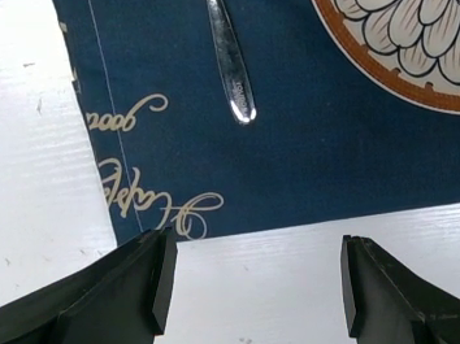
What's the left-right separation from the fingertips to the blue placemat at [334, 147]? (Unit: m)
0.042 m right
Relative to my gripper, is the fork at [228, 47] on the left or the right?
left
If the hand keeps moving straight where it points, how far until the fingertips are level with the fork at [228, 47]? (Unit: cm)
17.2 cm
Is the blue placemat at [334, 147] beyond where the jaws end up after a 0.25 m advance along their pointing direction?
no
